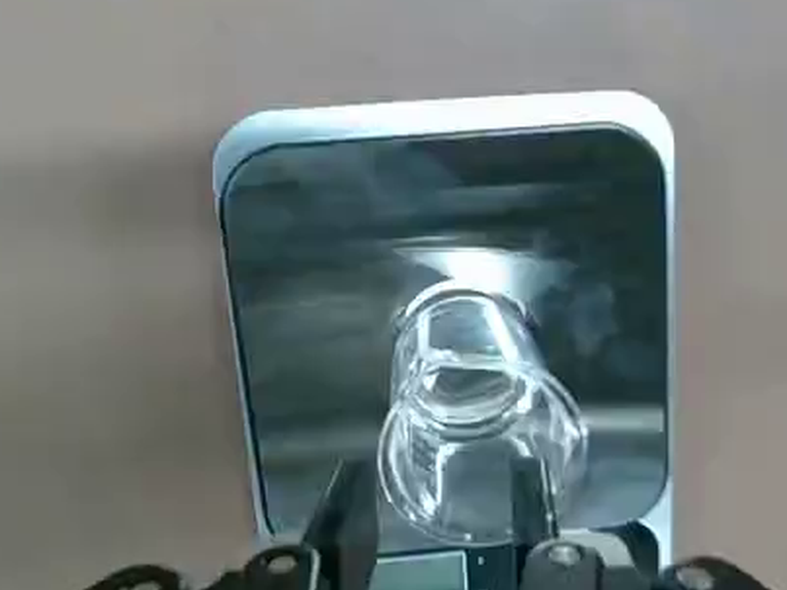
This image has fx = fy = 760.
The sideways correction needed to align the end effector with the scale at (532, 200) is 1 inch right.
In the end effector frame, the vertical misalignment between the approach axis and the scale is 2 inches up.
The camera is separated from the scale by 10 inches.
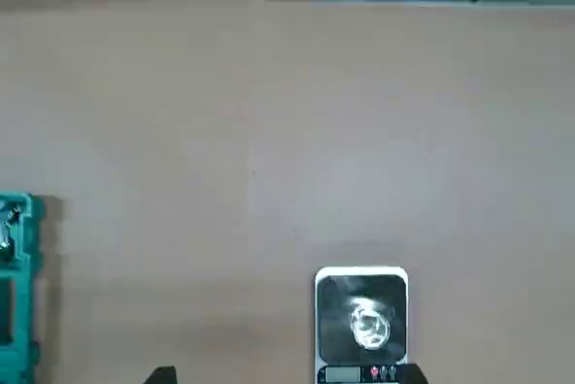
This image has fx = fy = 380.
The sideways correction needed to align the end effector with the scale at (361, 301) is 3 inches right.
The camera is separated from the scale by 23 inches.
